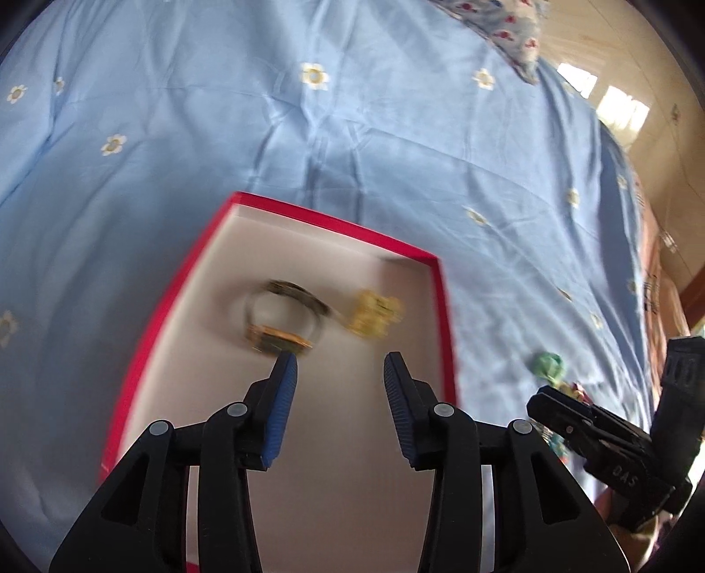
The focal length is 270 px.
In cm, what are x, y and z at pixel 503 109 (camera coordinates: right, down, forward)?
(31.2, -34.6, 36.2)

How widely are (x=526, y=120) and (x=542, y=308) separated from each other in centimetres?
38.8

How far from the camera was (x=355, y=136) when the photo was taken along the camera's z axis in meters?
0.357

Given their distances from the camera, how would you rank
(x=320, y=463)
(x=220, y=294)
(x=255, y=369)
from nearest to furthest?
(x=320, y=463), (x=255, y=369), (x=220, y=294)

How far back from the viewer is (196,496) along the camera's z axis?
0.108 meters

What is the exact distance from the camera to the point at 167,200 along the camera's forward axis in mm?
247

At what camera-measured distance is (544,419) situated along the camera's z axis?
0.124 meters

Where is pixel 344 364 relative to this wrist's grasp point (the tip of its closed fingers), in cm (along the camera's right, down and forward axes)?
(0.3, 1.9, 6.1)

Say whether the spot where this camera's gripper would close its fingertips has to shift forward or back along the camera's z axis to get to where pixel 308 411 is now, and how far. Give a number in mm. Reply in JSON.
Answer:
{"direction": "forward", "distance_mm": 34}

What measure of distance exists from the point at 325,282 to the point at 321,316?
1.41 inches

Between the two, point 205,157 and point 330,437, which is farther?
point 205,157

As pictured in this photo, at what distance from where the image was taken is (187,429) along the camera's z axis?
0.069 metres

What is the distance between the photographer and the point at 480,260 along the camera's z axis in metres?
0.298

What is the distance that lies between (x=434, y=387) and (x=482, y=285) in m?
0.154

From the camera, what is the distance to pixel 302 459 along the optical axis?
144 millimetres

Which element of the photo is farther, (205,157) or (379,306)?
(205,157)

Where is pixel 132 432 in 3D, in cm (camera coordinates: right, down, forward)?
(-12.3, 8.4, 10.9)

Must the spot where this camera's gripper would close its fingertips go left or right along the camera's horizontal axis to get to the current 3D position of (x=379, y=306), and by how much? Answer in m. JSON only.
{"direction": "right", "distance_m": 0.029}

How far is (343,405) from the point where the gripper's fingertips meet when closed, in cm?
6.1

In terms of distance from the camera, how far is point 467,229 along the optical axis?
340 millimetres

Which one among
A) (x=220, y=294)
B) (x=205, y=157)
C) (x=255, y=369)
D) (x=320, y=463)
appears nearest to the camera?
(x=320, y=463)

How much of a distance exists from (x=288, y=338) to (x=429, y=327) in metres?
0.128

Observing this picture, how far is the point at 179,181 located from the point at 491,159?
49.9 cm

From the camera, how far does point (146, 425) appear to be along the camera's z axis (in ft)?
0.398

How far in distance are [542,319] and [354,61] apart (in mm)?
458

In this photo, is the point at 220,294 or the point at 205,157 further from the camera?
the point at 205,157

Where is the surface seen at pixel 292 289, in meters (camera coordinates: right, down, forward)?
(-0.037, 0.000, 0.207)
